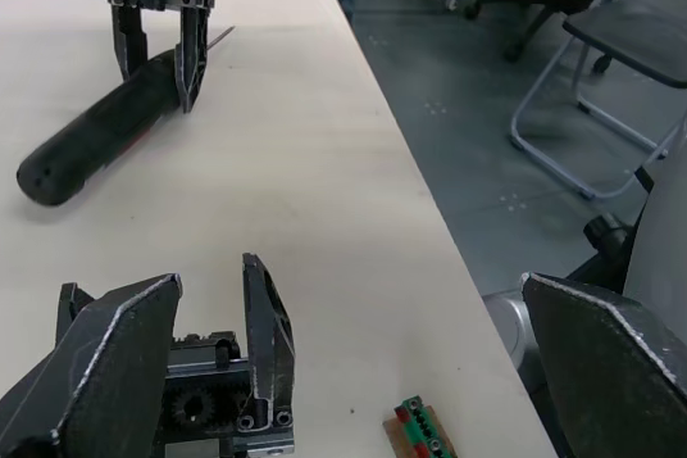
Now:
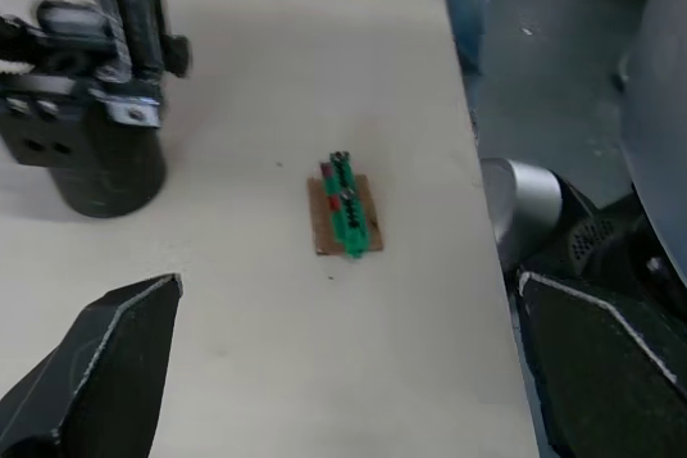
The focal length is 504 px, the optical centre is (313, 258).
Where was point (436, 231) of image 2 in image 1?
[507, 452]
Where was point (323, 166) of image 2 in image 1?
[398, 410]
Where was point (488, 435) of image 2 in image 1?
out of view
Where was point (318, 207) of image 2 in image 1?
[405, 454]
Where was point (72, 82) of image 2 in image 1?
[217, 442]
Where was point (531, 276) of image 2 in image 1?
on the gripper
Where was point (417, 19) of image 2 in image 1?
[419, 221]
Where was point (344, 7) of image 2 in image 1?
[353, 217]
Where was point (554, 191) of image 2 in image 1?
hidden
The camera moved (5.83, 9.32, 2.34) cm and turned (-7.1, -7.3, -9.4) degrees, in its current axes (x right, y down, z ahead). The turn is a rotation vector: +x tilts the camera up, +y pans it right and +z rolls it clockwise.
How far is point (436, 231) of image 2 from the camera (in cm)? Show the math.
Same point in image 1: (507, 452)
Lens distortion: small
With the camera's turn undone = (507, 452) rotated by (7.1, 7.3, 9.4) degrees = (544, 426)
Disparity in y = 426 - 231 = 195 px
Pixels from centre = 426 - 258 = 168 px
Depth = (focal length · move down - pixels from centre · move ahead) / disparity = (504 · 9.32 - 168 · 2.34) / 195 = (4697.28 - 393.12) / 195 = 4304.16 / 195 = 22.1 cm
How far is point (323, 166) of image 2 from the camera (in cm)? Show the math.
Same point in image 1: (398, 410)
Lens distortion: small
With the camera's turn undone = (398, 410) rotated by (7.1, 7.3, 9.4) degrees = (441, 364)
Disparity in y = 364 - 166 = 198 px
Pixels from centre = 364 - 258 = 106 px
Depth = (focal length · move down - pixels from centre · move ahead) / disparity = (504 · 9.32 - 106 · 2.34) / 198 = (4697.28 - 248.04) / 198 = 4449.24 / 198 = 22.5 cm
